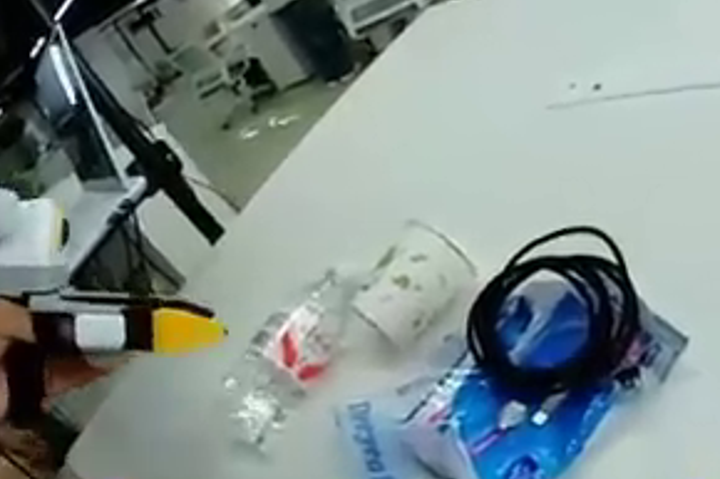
1. If this photo were turned upside down, which would then appear higher in it: the paper cup near (425,271) or the blue packet near (502,445)?
The blue packet
2. Which side of the frame, right or left, holds the blue packet near (502,445)?
Right
3. If you rotated this photo by 180 degrees, would the blue packet near (502,445) be the lower of the two, compared with the paper cup near (425,271)?
No
